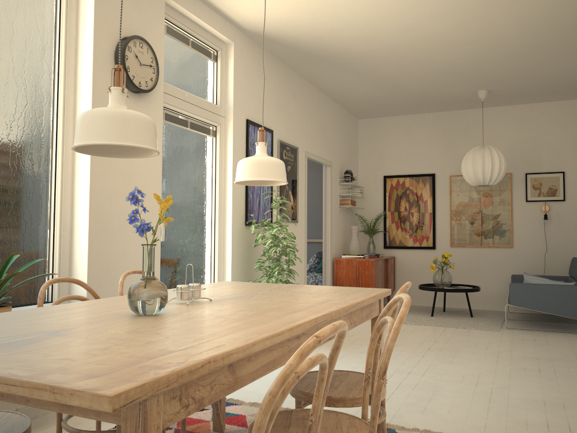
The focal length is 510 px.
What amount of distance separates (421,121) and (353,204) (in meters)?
1.74

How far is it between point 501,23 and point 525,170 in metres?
3.19

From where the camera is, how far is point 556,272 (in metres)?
6.95

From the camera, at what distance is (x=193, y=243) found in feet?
13.8

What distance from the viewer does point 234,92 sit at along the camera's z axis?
15.1ft

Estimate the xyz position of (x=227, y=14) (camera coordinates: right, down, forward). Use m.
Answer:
(-0.52, -1.73, 4.35)

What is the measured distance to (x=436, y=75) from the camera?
5.95 metres

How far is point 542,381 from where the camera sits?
3599 mm

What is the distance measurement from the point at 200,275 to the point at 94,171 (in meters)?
1.51

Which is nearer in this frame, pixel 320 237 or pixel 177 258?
pixel 177 258

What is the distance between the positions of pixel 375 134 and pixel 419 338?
12.7 ft

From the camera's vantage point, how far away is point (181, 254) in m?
4.05

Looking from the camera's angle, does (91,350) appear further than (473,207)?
No

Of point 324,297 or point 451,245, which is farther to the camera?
point 451,245

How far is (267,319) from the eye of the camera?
1.47 m

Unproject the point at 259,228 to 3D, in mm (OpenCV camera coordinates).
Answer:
(-283, 119, 5014)

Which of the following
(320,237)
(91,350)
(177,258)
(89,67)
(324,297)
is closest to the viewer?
(91,350)

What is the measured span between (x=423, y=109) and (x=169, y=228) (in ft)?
16.1

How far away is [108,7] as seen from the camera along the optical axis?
319 cm

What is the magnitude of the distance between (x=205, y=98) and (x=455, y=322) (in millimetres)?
3837

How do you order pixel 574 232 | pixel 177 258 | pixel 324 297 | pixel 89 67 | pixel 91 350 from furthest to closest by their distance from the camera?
pixel 574 232, pixel 177 258, pixel 89 67, pixel 324 297, pixel 91 350

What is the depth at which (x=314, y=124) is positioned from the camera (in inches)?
252

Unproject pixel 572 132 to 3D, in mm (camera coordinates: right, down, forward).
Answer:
(3849, -1143, 6946)
